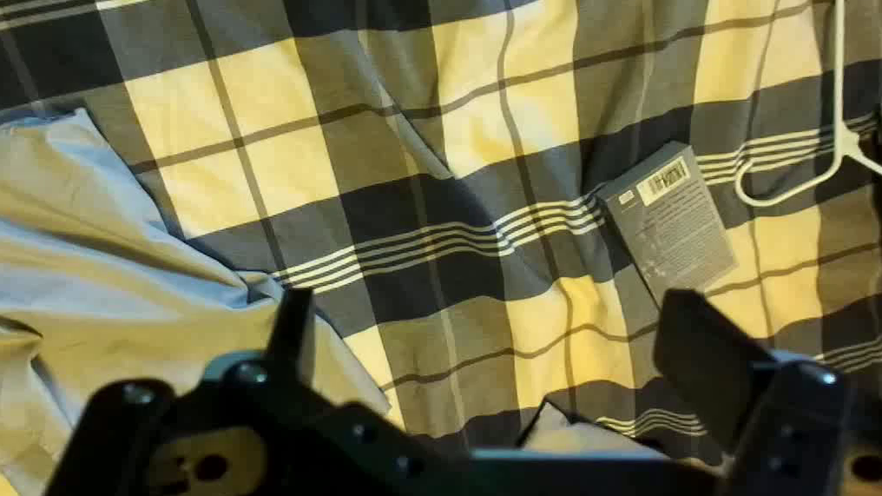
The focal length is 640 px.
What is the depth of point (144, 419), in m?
0.101
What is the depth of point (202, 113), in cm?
58.6
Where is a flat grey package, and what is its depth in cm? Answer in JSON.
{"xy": [669, 225], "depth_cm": 70.6}
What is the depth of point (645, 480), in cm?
9.1
